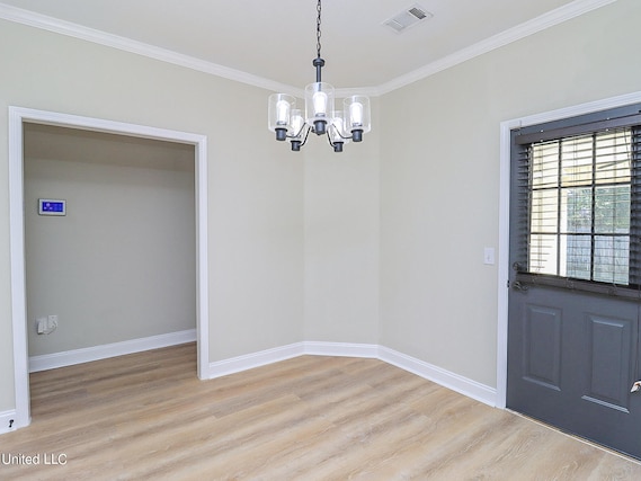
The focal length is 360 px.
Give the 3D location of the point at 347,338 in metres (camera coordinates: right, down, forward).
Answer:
(0.30, 1.08, 3.90)

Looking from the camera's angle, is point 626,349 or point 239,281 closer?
point 626,349

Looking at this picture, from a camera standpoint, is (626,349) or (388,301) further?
(388,301)

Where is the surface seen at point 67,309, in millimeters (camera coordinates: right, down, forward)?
(-2604, 707, 3717)

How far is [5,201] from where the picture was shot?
8.02 feet

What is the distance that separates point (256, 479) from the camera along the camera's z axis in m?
2.01

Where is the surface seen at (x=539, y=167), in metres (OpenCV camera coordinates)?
(1.57, -0.53, 2.51)

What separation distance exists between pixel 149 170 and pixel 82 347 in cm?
204

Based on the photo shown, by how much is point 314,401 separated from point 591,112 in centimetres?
286

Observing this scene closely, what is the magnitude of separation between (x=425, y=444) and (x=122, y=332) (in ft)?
11.1

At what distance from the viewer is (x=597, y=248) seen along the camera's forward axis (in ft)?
7.31

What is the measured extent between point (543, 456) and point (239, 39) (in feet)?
11.8

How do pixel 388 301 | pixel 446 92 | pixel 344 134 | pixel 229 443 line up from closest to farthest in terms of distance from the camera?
pixel 344 134 < pixel 229 443 < pixel 446 92 < pixel 388 301

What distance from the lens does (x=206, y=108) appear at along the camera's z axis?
10.7 feet

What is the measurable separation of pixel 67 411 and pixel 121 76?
2628 mm

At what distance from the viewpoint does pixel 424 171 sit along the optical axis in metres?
3.30

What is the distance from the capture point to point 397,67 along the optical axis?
3228mm

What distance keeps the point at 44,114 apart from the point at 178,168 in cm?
183

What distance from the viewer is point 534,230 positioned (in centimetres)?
255

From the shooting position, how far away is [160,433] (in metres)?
2.46

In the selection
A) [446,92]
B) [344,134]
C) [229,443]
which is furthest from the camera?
[446,92]

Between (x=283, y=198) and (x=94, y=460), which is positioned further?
(x=283, y=198)

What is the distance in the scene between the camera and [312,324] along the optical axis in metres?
3.98
